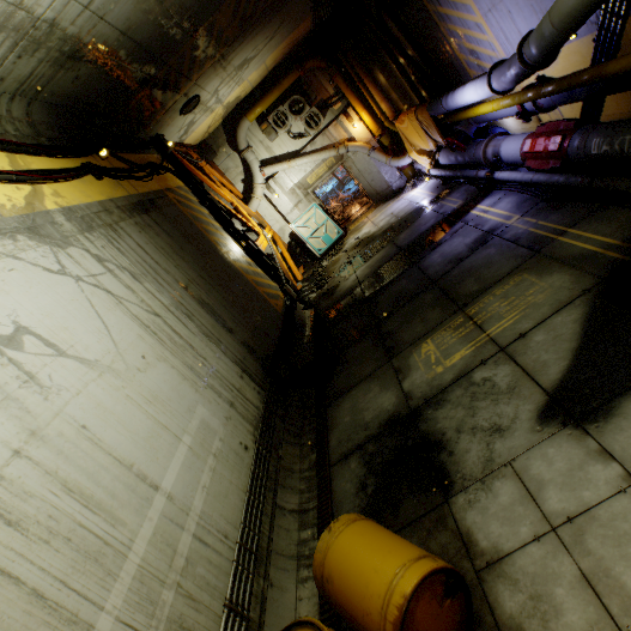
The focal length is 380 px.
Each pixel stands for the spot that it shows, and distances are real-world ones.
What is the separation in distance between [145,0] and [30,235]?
4.48m

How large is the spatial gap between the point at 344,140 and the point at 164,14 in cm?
1039

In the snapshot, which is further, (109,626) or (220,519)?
(220,519)

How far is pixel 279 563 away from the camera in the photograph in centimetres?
474

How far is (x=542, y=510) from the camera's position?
3.41 metres

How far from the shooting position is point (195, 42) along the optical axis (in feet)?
27.8

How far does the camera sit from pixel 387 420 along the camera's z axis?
18.8 feet

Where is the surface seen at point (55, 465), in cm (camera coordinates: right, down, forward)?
(-221, 126, 336)

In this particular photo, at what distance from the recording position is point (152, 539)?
3.67 m

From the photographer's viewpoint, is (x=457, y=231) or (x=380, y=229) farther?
(x=380, y=229)

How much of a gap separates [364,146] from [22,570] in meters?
16.3

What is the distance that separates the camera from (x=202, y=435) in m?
5.08

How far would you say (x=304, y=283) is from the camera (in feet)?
49.9

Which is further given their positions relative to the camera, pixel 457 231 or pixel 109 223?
pixel 457 231

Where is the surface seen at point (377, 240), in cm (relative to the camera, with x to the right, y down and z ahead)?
(217, -266, 1315)

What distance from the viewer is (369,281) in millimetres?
10616

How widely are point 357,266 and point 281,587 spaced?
30.9ft

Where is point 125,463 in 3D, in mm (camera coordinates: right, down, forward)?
(-1883, 1455, 3909)

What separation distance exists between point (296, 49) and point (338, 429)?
50.6 feet

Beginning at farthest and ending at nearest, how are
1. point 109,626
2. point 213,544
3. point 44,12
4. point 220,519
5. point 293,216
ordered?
1. point 293,216
2. point 44,12
3. point 220,519
4. point 213,544
5. point 109,626

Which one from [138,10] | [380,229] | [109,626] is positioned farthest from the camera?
[380,229]

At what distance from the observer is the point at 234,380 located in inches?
257

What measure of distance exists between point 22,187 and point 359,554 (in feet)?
20.1
